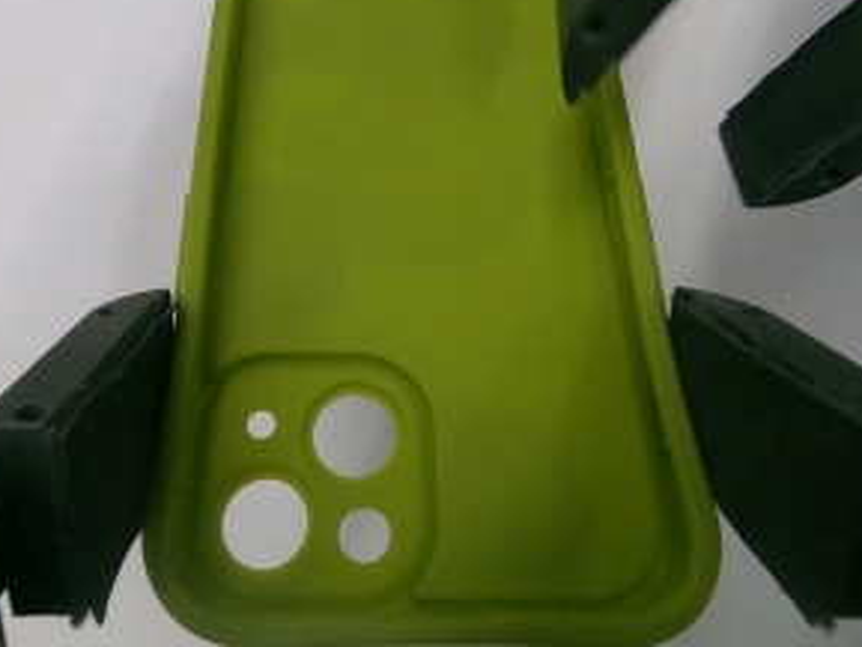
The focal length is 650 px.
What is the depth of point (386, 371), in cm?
9.2
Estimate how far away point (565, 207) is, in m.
0.10
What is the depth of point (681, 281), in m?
0.18
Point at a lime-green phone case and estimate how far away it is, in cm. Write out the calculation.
Position in the image: (416, 275)
Endpoints: (180, 287), (657, 287)
Size in the image = 657 - 180 = 477 px
Actual size ≈ 6.7 cm
Distance = focal length * actual size / size in the image = 650 * 6.7 / 477 = 9.1 cm
